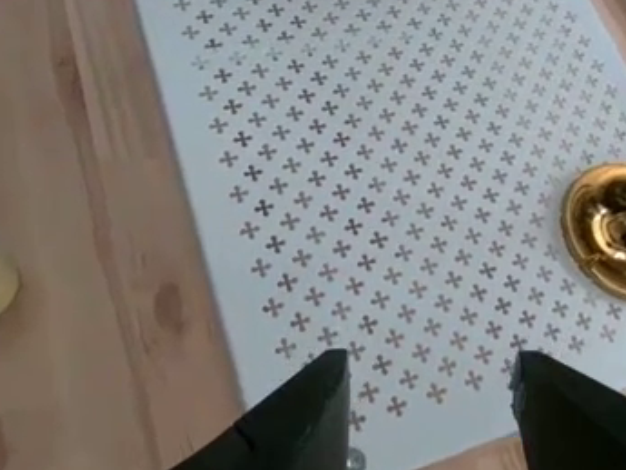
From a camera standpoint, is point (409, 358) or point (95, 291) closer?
point (409, 358)

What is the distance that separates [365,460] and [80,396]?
211 mm

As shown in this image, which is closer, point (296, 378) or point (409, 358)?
point (296, 378)

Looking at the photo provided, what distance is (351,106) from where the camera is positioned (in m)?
0.263

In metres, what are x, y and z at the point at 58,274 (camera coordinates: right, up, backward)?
(-0.152, -0.025, -0.376)

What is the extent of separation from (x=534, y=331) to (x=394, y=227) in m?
0.070

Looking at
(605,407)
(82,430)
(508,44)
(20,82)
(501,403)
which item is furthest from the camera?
(20,82)

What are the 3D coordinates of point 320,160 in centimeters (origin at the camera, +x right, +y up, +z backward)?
(0.4, 3.1, -24.9)

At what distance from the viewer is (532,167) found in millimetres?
261

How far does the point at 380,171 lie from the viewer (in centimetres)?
25.1

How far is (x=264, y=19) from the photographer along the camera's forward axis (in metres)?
0.277

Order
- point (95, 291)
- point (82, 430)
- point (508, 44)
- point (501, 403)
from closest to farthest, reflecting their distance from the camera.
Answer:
point (501, 403) < point (508, 44) < point (82, 430) < point (95, 291)

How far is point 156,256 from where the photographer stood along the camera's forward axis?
388 millimetres

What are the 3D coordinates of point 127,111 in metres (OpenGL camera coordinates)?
(-0.126, 0.085, -0.430)

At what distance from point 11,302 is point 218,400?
0.439 ft

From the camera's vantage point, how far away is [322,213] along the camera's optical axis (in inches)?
9.40

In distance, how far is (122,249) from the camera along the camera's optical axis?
388 mm

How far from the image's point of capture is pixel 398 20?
288mm

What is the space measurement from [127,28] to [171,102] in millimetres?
241

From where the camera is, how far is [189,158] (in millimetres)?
242

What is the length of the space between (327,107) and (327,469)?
0.199 meters

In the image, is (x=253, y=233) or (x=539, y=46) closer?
(x=253, y=233)

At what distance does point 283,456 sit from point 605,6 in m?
0.595
